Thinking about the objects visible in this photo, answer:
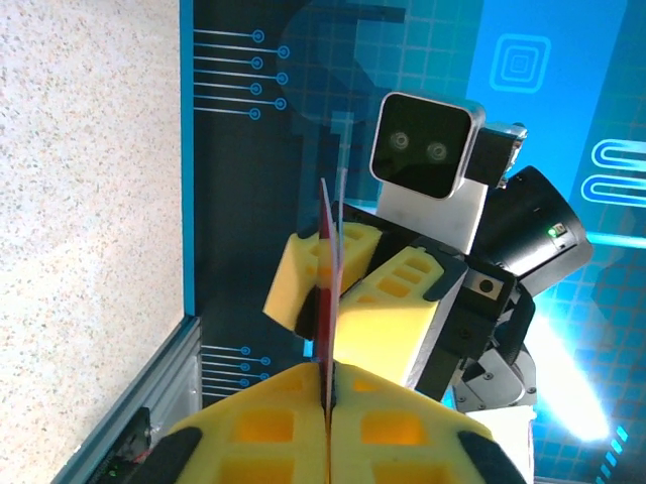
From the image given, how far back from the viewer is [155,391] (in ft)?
1.84

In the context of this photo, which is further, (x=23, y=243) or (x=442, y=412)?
(x=23, y=243)

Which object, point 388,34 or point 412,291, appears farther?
point 388,34

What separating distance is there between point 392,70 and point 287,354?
0.53 meters

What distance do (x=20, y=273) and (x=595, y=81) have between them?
2.419 ft

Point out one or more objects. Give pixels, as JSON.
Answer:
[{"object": "card", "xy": [324, 264]}]

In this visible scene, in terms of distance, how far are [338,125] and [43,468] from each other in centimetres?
54.3

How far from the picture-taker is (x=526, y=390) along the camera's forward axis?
27.1 centimetres

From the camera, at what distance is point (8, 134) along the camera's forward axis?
270mm

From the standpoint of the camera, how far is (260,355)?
74.7cm

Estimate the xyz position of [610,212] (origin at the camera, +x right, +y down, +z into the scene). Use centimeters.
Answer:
(46.4, -4.7, 62.8)

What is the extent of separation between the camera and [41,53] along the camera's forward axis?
29.1 centimetres

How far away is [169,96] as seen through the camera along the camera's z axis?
0.51m

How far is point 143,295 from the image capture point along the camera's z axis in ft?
1.63

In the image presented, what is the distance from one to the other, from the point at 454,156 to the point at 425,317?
0.256 feet

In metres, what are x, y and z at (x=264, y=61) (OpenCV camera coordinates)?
(-0.088, -0.275, 0.595)

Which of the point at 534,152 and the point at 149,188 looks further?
the point at 534,152

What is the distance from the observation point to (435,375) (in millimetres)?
180
